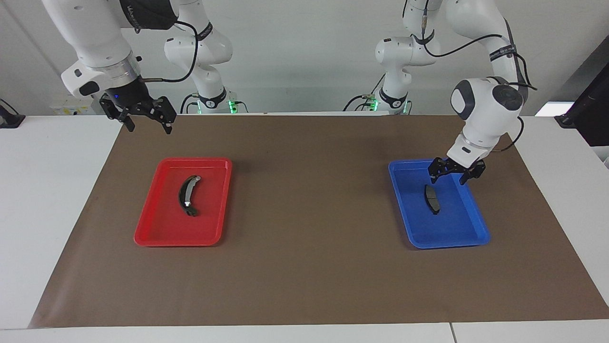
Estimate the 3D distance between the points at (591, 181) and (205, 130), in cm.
148.6
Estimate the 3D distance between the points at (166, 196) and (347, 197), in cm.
62.2
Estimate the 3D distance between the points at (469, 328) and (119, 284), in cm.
97.9
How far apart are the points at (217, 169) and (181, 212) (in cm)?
19.6
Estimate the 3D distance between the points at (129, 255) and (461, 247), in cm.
101.7
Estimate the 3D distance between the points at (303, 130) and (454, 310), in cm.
79.6
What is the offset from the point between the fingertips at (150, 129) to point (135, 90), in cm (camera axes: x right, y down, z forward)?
4.0, -6.0, -13.2
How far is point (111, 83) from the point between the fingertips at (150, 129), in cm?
18.7
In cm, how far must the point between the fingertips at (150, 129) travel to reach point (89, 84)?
20.2
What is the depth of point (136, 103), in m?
0.605
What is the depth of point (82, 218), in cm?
94.7
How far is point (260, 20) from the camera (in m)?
1.536
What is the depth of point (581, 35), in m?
1.670
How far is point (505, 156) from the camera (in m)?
1.138
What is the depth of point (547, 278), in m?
0.873
